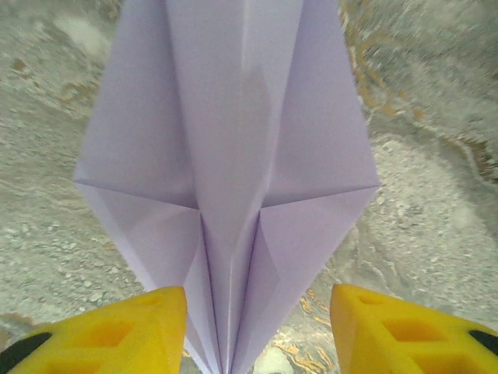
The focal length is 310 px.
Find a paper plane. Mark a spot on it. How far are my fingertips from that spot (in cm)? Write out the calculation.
Where the fingertips would meet: pixel (257, 302), depth ≈ 9.3 cm
Paper plane: pixel (234, 156), depth ≈ 11.0 cm
Forward = object depth - fingertip depth = 11.0 - 9.3 = 1.7 cm
Right of the fingertips ≈ -0.8 cm
Down from the fingertips ≈ -4.6 cm
Total distance = sqrt(forward^2 + right^2 + down^2) = sqrt(1.7^2 + (-0.8)^2 + (-4.6)^2) = 5.0 cm
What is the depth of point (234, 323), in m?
0.123
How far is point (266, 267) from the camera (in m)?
0.124
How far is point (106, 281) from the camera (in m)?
0.147
